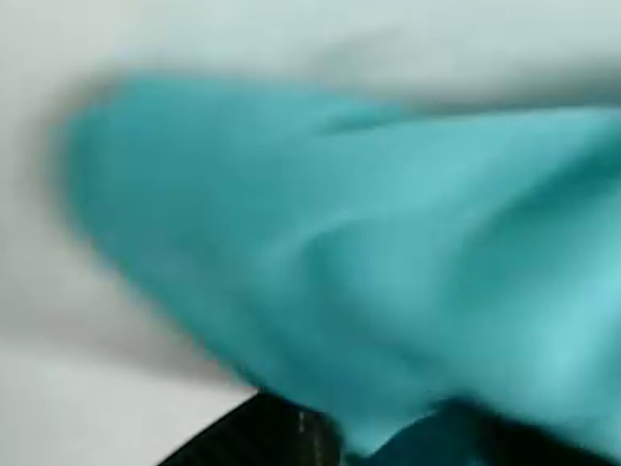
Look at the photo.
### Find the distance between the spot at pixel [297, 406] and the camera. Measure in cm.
11.7

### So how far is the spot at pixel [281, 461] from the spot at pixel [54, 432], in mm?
46

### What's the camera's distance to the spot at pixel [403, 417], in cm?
11.2

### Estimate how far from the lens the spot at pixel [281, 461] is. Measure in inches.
4.0

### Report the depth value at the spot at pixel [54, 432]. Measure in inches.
5.0

